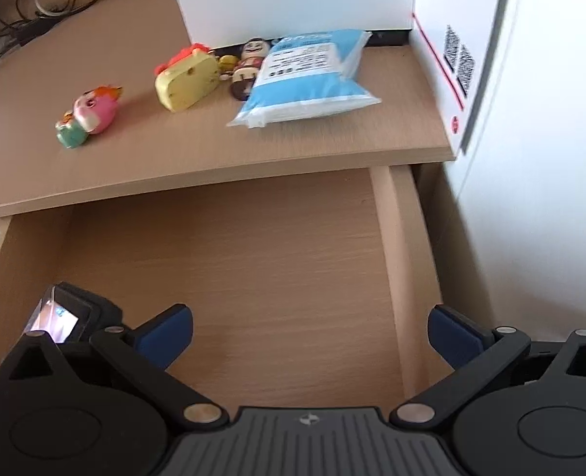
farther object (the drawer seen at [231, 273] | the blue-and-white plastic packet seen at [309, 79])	The drawer.
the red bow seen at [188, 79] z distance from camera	26.7 cm.
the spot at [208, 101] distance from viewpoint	28.3 cm.
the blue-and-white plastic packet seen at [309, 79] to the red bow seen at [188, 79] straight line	10.2 cm.
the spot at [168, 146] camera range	26.2 cm.
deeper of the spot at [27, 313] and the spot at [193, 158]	The spot at [27, 313].
